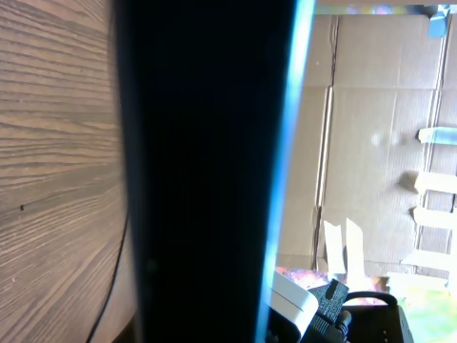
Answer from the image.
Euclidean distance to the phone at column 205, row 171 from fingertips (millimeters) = 50
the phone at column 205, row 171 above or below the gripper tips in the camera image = above
